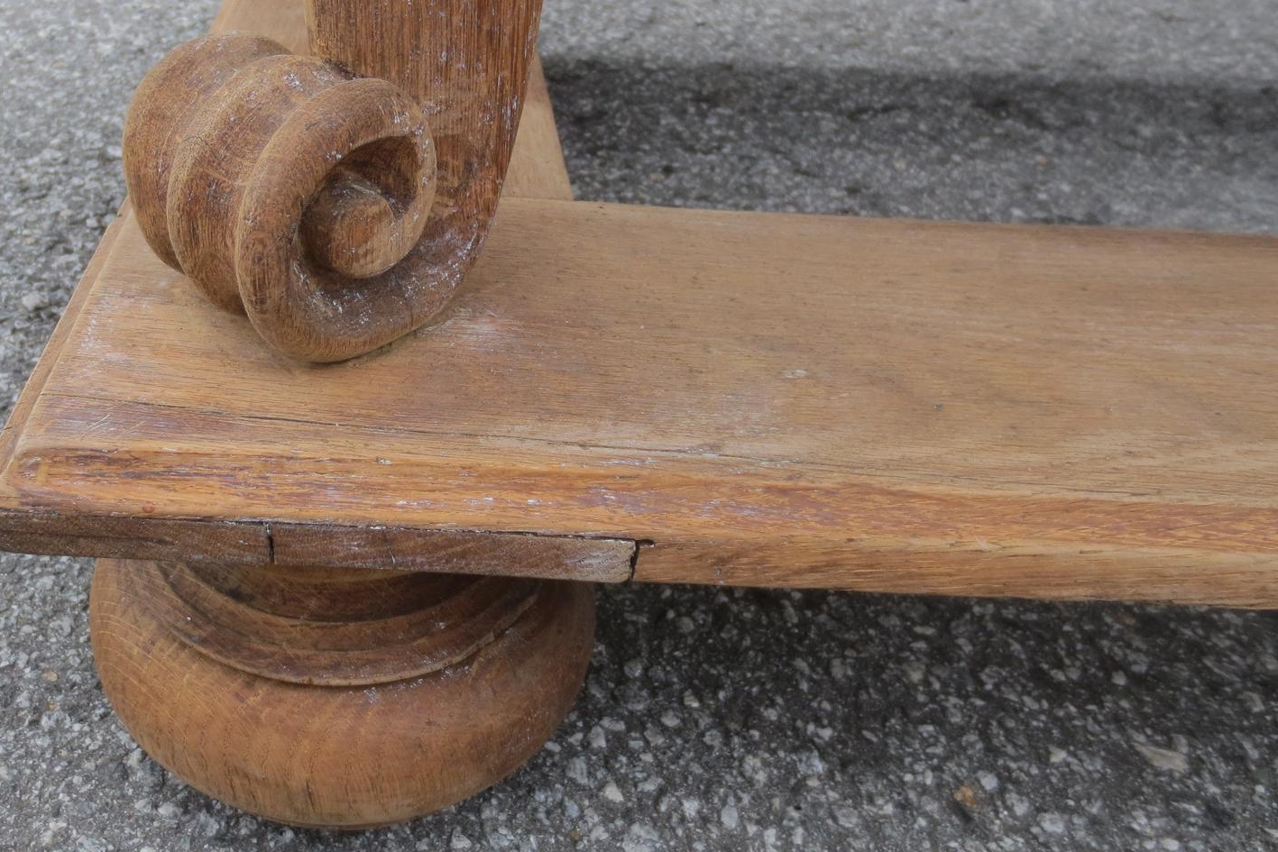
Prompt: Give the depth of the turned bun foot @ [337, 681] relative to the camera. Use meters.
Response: 0.41 m

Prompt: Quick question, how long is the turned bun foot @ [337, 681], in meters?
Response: 0.10 m

